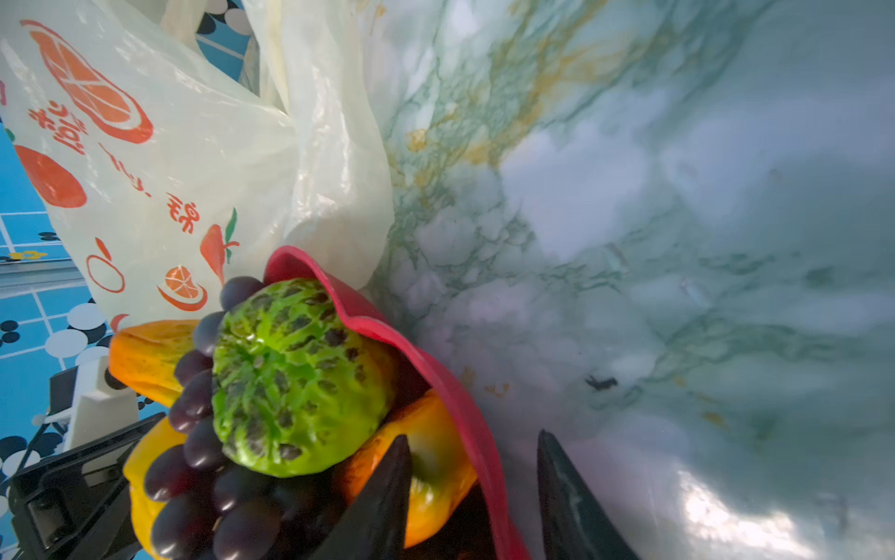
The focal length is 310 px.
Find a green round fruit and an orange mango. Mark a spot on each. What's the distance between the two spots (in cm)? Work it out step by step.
Green round fruit: pixel (306, 380), depth ≈ 10.4 cm
Orange mango: pixel (147, 348), depth ≈ 15.6 cm
Gap in the image plane ≈ 10.7 cm
Depth gap = 15.6 - 10.4 = 5.2 cm
Total distance = √(gap in the image plane² + depth gap²) = √(10.7² + 5.2²) = 11.9 cm
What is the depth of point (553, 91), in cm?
9.9
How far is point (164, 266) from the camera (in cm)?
24.8
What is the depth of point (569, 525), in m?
0.065
